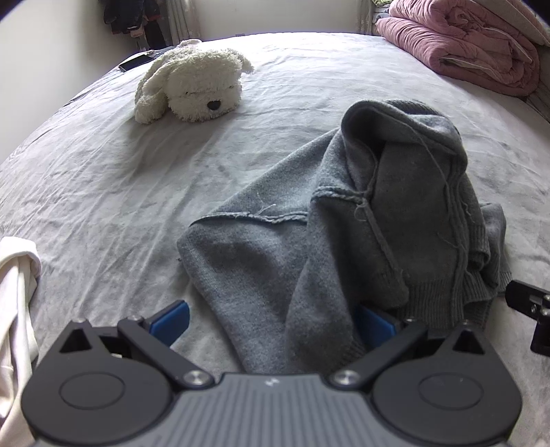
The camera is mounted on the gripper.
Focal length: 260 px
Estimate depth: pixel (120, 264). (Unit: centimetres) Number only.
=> 20.9
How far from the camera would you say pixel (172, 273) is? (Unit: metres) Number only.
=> 0.200
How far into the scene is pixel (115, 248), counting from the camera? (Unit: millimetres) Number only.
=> 221
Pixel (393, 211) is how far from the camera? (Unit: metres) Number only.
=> 0.139
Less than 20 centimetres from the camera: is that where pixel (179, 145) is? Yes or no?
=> no
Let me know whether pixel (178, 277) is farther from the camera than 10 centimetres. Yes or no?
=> yes
